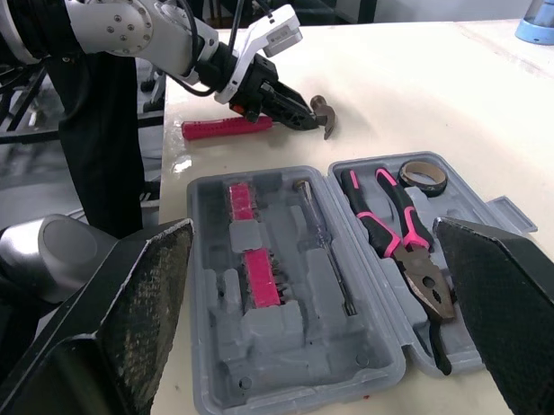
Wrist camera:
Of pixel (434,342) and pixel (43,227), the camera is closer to pixel (434,342).
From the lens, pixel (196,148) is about 38.5 centimetres away.
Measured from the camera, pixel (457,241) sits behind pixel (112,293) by 2.8 centimetres.
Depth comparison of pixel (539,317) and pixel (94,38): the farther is pixel (94,38).
